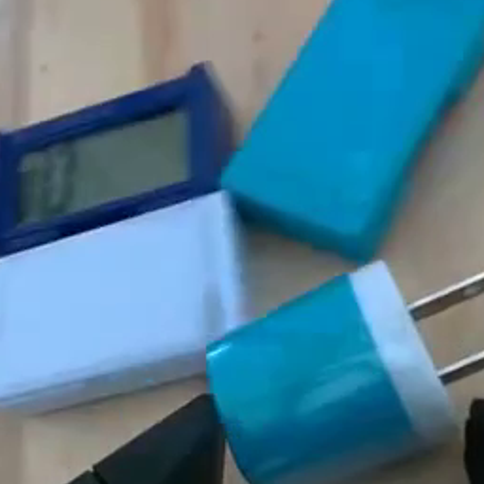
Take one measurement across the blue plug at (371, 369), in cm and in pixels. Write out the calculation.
Actual size ≈ 3.1 cm
Opposite edges: (335, 278), (405, 455)
Size in pixels = √((405 - 335)² + (455 - 278)²) = 190 px
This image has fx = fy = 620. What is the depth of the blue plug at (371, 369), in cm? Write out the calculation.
Depth = focal length × actual size / size in pixels = 620 × 3.1 / 190 = 10.1 cm
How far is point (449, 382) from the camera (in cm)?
11.7
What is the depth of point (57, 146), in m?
0.15
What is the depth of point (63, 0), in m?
0.20
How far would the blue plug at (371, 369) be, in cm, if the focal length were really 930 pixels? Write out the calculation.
Depth = focal length × actual size / size in pixels = 930 × 3.1 / 190 = 15.2 cm
